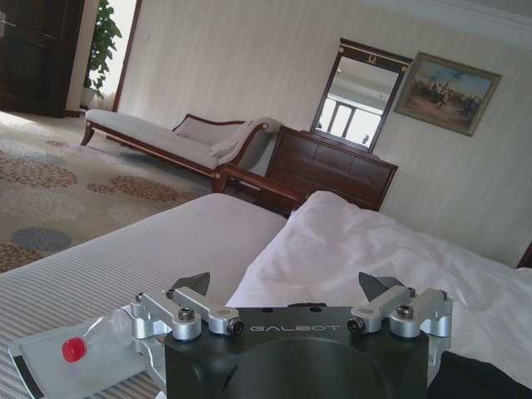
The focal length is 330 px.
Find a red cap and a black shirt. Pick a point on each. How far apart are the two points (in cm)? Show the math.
Red cap: pixel (75, 349), depth ≈ 46.1 cm
Black shirt: pixel (478, 377), depth ≈ 46.0 cm
Difference in the image plane ≈ 57.2 cm
Depth difference = 46.1 - 46.0 = 0.1 cm
Distance = √(difference in the image plane² + depth difference²) = √(57.2² + 0.1²) = 57.2 cm
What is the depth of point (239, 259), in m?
1.02
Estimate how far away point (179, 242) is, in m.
0.99
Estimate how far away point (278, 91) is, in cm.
356.4
